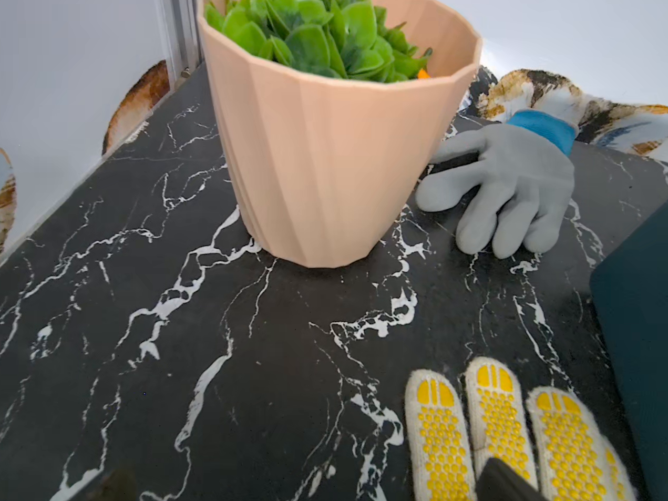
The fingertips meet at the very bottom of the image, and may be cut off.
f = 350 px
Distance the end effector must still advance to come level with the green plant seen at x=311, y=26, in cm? 10.1 cm
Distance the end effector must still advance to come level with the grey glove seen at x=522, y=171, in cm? 22.4 cm
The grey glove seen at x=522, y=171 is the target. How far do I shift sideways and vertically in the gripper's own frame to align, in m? 0.170 m to the right, 0.033 m up
